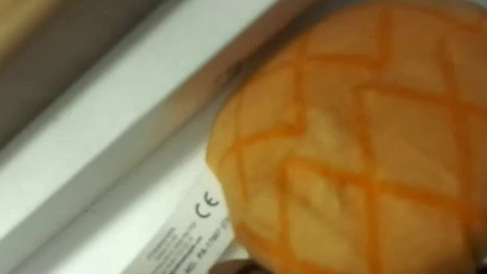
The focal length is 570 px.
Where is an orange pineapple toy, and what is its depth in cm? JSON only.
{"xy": [391, 145], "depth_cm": 11.3}
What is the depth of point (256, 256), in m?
0.13
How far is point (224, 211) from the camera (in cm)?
17.8
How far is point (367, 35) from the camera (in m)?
0.12
